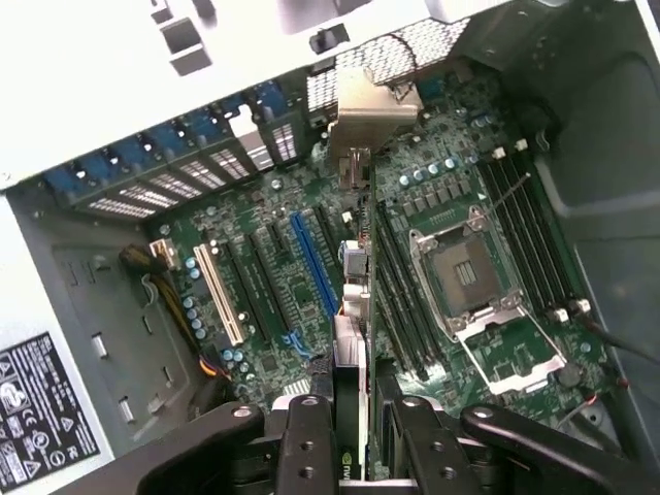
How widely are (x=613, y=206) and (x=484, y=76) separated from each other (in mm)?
151

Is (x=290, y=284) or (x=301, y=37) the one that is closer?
(x=301, y=37)

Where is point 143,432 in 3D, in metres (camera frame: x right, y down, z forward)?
(-0.105, 0.102, 0.228)

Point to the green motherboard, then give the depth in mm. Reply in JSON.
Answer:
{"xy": [454, 175], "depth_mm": 346}

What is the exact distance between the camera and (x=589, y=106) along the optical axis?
0.269 metres

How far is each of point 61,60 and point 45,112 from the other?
0.161 feet

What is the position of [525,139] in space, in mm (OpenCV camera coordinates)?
(169, -97, 347)

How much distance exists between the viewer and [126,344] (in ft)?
0.817

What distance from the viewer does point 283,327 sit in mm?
340

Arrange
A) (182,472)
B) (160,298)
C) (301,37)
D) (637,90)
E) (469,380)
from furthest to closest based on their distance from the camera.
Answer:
(469,380)
(160,298)
(637,90)
(301,37)
(182,472)

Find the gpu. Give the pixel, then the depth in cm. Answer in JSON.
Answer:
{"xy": [351, 356], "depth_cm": 14.2}

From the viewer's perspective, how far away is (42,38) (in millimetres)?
357

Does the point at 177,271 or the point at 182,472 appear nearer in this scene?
the point at 182,472

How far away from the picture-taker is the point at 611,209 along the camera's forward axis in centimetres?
28.8

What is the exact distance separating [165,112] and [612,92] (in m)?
0.257

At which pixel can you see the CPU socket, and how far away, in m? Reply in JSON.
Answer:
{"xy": [464, 273], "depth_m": 0.346}

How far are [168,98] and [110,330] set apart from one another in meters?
0.138

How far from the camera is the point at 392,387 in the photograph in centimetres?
12.6

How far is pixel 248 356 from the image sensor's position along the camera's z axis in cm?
34.0

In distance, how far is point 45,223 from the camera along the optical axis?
21.6 centimetres
